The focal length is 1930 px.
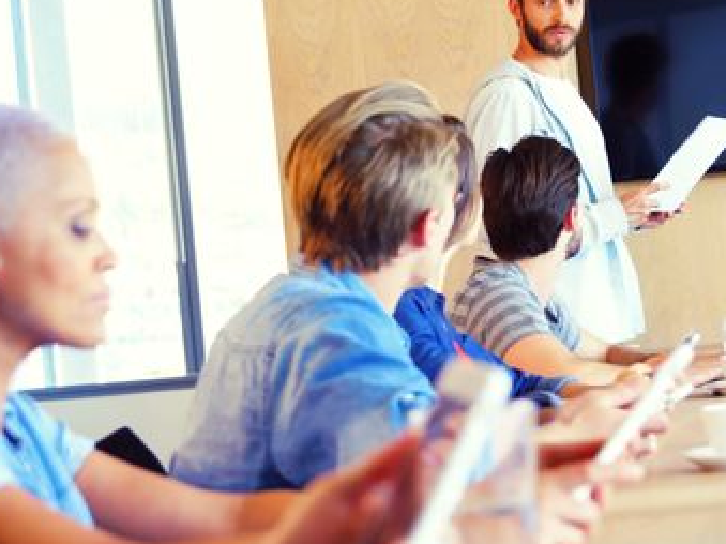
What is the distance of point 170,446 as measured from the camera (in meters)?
8.45

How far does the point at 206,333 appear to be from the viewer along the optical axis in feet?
27.6

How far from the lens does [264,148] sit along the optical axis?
824 cm

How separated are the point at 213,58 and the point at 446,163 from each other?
19.4 feet

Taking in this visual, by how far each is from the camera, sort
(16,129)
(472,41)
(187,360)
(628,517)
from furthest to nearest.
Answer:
1. (187,360)
2. (472,41)
3. (628,517)
4. (16,129)

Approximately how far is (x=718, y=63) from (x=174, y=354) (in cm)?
333

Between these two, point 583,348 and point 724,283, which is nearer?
point 583,348

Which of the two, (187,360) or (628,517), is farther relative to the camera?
(187,360)

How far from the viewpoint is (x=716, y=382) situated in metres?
3.50

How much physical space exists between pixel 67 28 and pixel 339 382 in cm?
657

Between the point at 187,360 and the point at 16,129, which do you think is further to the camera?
the point at 187,360

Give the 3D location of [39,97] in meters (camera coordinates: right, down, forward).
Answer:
(-1.43, -0.77, 8.50)

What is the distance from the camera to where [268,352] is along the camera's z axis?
217cm

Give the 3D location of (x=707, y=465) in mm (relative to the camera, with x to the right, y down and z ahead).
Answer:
(403, 227, 2286)

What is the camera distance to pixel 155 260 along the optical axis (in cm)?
840

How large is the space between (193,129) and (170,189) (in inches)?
11.2

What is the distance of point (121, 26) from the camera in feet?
27.2

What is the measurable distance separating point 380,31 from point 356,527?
4641mm

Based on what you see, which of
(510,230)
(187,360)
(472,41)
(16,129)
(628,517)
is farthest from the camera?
(187,360)

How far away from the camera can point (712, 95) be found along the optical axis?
19.5ft

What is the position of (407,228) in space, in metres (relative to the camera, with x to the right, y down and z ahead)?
(0.05, -0.05, 2.34)

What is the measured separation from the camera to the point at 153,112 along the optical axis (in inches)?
327

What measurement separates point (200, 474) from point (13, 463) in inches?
19.1
